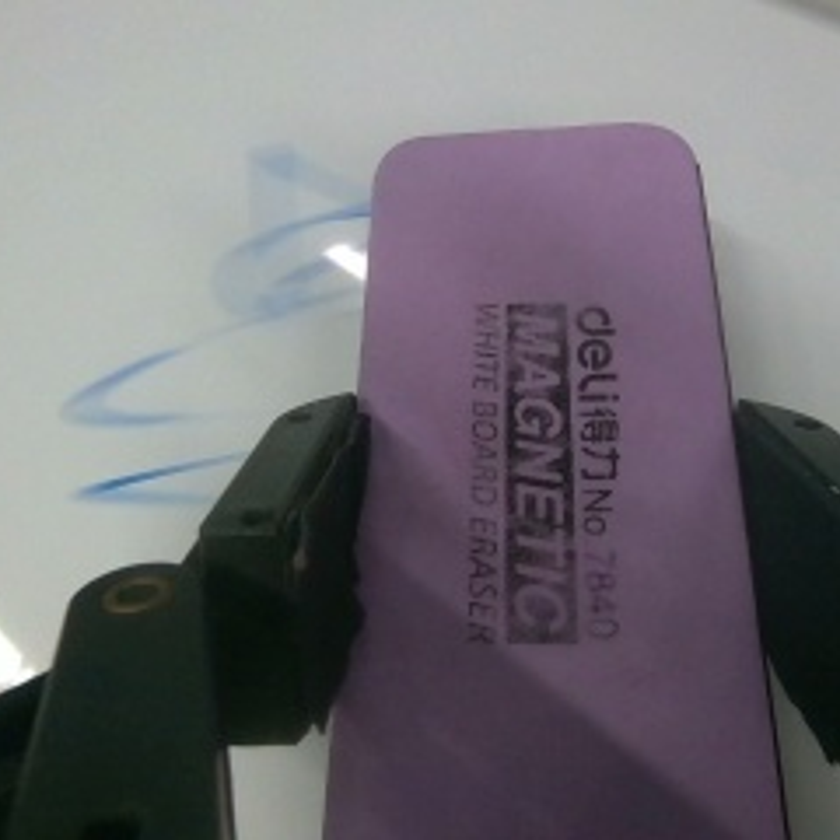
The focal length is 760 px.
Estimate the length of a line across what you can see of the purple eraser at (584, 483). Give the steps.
True size ≈ 4.2 cm
Opposite edges: (369, 483), (736, 483)
Apparent size = 736 − 369 = 367 px
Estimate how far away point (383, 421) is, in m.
0.09
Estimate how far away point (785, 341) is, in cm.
13.3
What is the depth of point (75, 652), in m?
0.06
